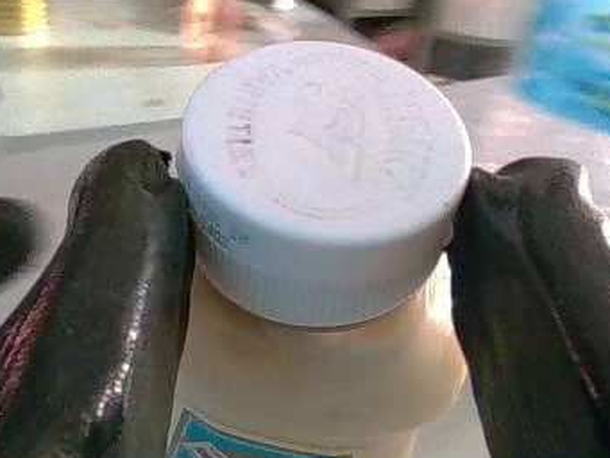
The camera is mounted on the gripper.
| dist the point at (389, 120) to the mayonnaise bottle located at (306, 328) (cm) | 3.0 |
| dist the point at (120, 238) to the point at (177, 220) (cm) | 1.2 |
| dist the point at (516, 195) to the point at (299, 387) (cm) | 4.7 |
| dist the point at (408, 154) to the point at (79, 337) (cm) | 4.9 |
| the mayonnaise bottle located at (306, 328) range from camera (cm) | 10.1 |
